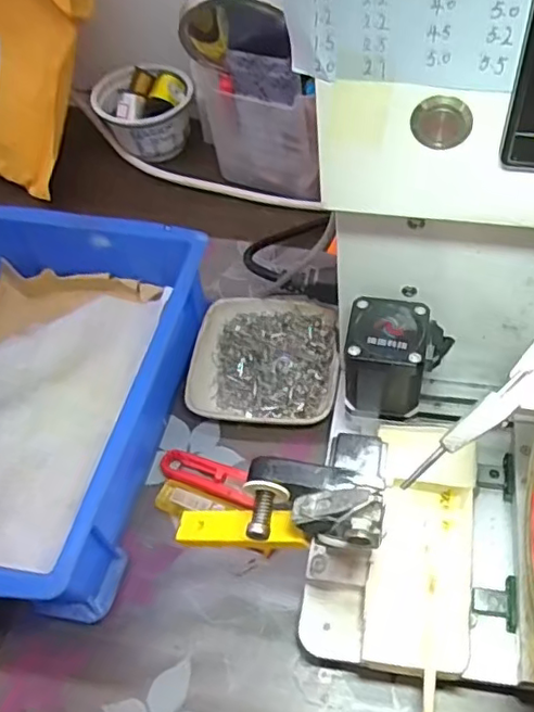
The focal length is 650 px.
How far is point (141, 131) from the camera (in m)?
0.545
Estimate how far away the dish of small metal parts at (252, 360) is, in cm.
44.0
